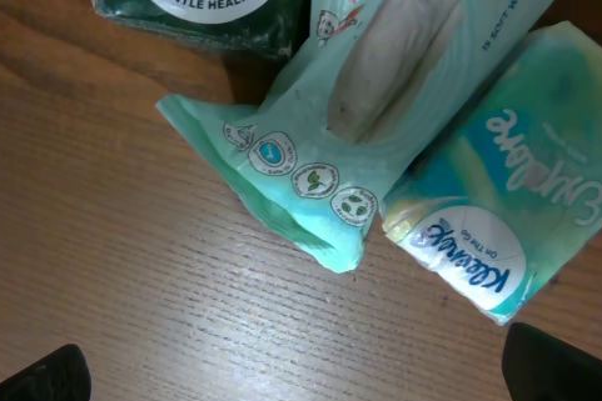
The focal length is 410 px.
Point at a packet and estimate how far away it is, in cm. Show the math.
Location: (570, 136)
Edges: (467, 113), (597, 231)
Size in the image = √((597 − 467)² + (231 − 113)²) = 176 px
Physical size ≈ 5.0 cm
Distance from the camera = focal length × physical size / size in the image = 410 × 5.0 / 176 = 11.6 cm
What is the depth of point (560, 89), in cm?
10.5
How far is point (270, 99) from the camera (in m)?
0.115
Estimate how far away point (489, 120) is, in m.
0.108
